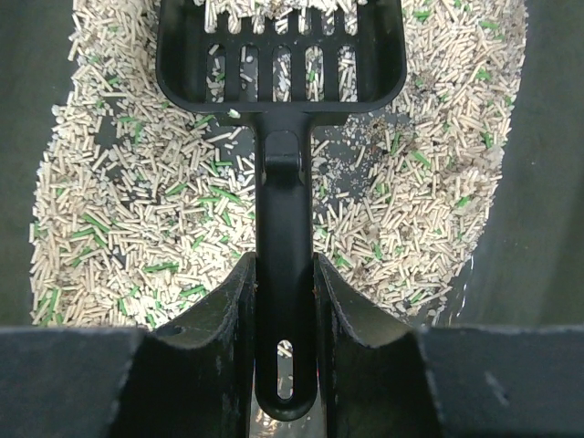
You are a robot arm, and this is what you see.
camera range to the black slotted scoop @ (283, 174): 135 millimeters
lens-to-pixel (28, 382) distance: 31 millimeters
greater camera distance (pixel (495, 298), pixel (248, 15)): pixel (495, 298)
